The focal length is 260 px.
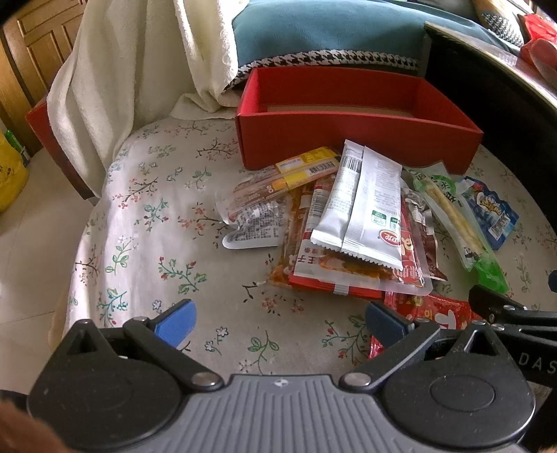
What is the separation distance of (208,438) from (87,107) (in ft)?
1.545

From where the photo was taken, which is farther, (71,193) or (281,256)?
(71,193)

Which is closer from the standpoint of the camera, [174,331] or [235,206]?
[174,331]

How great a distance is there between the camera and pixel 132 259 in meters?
0.225

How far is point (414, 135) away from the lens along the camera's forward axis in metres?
0.235

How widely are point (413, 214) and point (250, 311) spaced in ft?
0.532

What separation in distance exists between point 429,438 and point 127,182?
13.75 inches

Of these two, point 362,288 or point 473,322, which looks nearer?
point 473,322

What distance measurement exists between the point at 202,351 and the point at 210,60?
1.149ft

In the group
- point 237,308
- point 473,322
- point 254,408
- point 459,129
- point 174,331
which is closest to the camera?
point 254,408

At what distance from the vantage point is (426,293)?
0.154 meters

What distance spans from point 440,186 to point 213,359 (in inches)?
11.30

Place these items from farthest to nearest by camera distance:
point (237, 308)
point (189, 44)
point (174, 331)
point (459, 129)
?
1. point (189, 44)
2. point (459, 129)
3. point (237, 308)
4. point (174, 331)

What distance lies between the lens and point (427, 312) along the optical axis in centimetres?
16.9

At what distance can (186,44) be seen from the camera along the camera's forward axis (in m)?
0.254

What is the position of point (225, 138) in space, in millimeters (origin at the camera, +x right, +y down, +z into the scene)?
(-73, -139, 325)

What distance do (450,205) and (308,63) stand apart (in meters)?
0.289

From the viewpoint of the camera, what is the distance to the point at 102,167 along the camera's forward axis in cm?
38.7

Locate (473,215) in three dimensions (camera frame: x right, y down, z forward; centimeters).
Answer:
(20.7, -2.8, 22.1)

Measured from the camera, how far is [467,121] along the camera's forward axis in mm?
238

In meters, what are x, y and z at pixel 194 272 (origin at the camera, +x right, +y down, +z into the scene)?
(-0.074, 0.027, 0.216)

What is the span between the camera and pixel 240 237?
0.220m

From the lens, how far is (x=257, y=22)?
28.6cm
